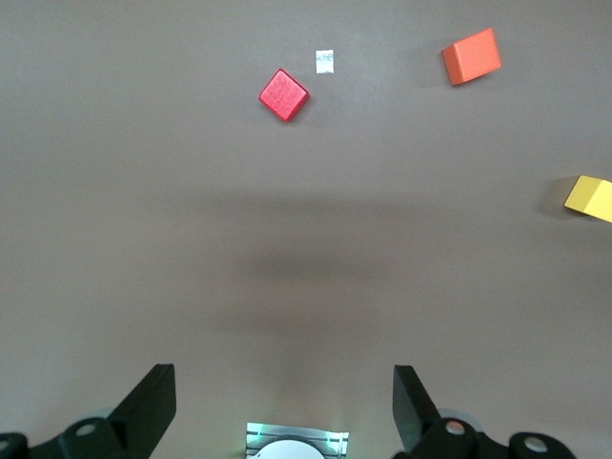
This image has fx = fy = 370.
Prompt: Where in the image can you see the yellow cube?
Response: (589,198)

Prompt: Camera-to-small pale tag range, in cm?
Response: 51 centimeters

Prompt: distance camera the point at (549,195)
(in cm)
Response: 55 centimeters

